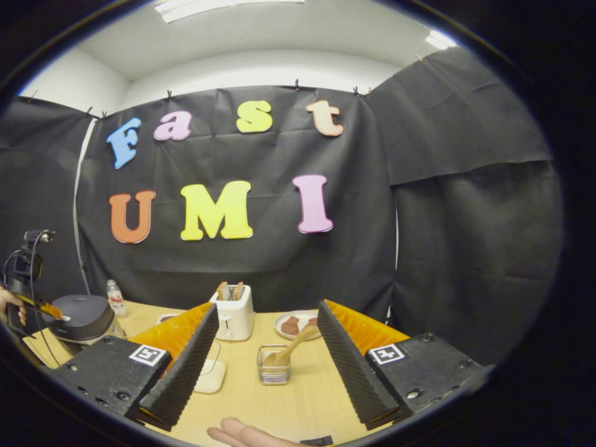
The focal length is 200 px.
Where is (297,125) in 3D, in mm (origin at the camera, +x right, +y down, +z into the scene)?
(21, -638, 1018)

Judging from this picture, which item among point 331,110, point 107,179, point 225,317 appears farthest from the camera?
point 331,110

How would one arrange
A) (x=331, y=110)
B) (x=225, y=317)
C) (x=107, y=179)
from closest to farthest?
(x=225, y=317), (x=107, y=179), (x=331, y=110)

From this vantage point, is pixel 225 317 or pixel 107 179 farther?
pixel 107 179

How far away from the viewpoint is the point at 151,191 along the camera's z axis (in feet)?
2.65

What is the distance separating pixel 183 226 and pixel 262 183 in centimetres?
46.7

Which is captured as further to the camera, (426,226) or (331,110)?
(331,110)

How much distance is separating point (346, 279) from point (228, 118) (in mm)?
1191

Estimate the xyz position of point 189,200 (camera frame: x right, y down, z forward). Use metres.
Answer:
(-0.537, -0.133, 0.874)

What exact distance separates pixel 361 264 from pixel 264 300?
531 mm

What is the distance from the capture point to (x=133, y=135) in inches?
29.74

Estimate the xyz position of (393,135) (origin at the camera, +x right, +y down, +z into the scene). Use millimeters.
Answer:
(584, -574, 951)

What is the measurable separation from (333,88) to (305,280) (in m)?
1.44

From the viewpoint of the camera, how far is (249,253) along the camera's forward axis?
2.933ft

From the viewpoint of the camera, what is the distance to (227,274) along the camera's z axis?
861mm

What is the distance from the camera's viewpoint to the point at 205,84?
933 mm

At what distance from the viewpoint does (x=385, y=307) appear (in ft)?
3.27

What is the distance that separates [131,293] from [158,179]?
0.73 metres

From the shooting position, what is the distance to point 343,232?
0.97 meters

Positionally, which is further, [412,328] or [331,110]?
[331,110]

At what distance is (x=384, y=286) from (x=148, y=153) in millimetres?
1578

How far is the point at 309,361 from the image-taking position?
44.4cm

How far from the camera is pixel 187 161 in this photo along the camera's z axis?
0.88m
